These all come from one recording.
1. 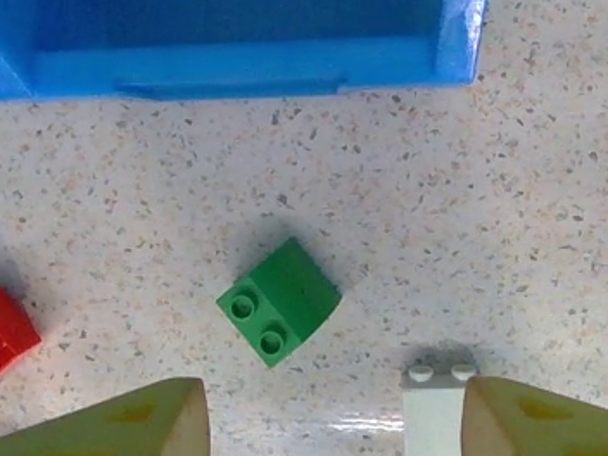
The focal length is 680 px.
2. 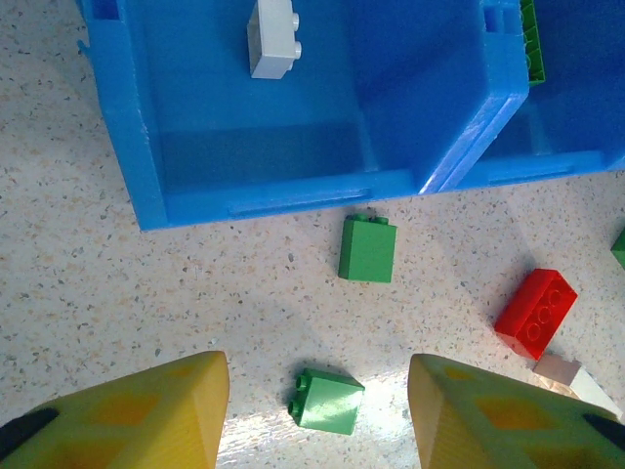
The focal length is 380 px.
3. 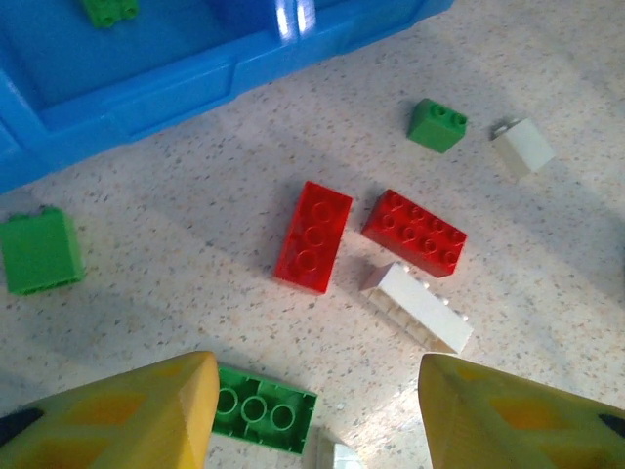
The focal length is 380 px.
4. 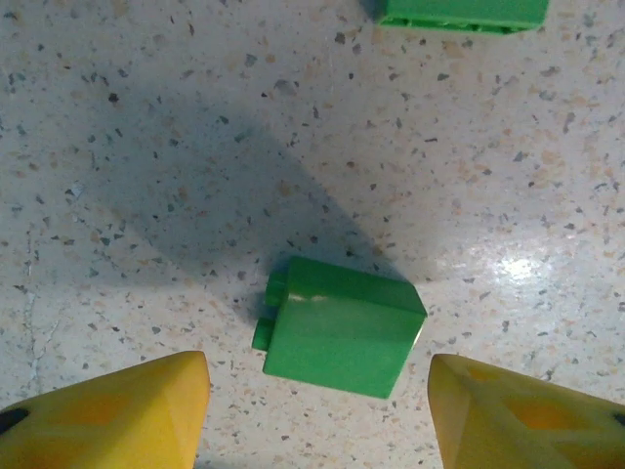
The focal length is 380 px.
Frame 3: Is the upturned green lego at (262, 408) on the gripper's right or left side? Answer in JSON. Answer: {"answer": "left"}
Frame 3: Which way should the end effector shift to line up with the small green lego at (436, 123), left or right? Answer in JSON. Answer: {"answer": "right"}
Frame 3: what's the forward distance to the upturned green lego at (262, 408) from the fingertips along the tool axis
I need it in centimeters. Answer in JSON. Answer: {"answer_cm": 7.0}
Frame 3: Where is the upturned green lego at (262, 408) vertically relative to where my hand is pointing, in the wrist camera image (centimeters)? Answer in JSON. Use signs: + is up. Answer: {"up_cm": -10.2}
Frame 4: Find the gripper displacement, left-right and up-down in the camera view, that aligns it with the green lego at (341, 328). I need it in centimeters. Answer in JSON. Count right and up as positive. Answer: {"right_cm": 0.6, "up_cm": 0.4}
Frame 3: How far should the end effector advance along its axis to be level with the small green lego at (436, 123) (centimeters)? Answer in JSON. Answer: {"answer_cm": 20.4}
